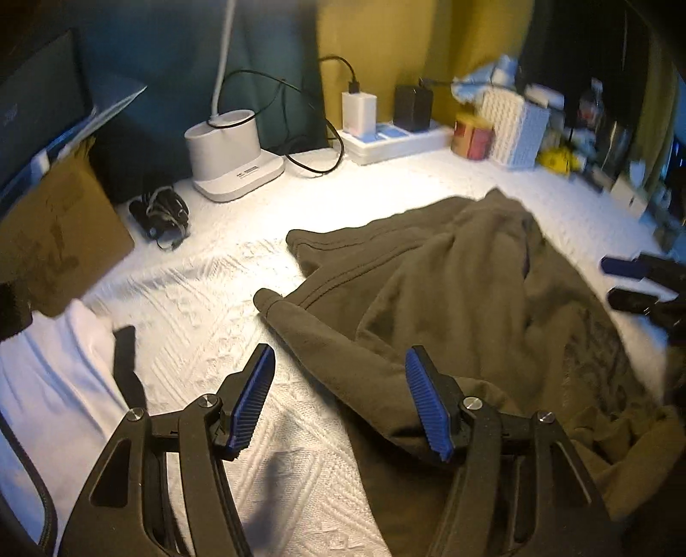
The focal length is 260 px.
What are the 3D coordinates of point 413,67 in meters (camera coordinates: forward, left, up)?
(0.262, -0.100, 0.297)

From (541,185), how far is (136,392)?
0.53 m

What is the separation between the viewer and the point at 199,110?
225 mm

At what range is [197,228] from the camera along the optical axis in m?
0.23

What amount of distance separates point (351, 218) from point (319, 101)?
7.42 inches

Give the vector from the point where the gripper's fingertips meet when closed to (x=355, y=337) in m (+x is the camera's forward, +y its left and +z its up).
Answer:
(0.018, -0.009, 0.004)

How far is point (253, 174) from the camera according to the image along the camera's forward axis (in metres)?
0.27

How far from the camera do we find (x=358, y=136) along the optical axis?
11.65 inches

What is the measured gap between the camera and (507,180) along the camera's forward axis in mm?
296

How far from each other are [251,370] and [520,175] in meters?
0.42

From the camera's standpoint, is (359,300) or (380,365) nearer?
(380,365)

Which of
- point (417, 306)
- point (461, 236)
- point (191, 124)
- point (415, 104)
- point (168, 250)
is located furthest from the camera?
point (415, 104)

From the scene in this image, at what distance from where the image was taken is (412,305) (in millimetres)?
151

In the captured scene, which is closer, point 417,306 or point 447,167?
point 417,306

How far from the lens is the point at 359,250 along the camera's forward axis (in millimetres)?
189

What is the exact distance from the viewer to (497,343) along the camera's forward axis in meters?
0.14

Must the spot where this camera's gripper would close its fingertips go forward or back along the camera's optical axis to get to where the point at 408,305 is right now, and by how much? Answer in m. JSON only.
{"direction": "forward", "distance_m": 0.020}

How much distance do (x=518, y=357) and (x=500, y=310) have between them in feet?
0.11

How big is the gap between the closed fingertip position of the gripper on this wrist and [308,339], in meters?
0.02

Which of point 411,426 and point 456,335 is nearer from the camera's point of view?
point 411,426

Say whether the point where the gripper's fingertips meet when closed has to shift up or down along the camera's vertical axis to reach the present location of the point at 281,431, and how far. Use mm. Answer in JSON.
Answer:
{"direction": "down", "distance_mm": 48}

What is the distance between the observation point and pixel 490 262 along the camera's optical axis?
0.552 ft

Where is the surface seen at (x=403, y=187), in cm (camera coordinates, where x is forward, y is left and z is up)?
(27.2, -6.9, 10.7)

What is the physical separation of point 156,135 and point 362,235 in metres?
0.27

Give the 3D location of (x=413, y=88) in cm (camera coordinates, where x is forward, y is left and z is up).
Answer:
(26.9, -9.6, 25.8)

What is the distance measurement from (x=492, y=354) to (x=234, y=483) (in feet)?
0.55

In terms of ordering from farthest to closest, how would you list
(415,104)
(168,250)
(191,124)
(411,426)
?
(415,104), (191,124), (168,250), (411,426)
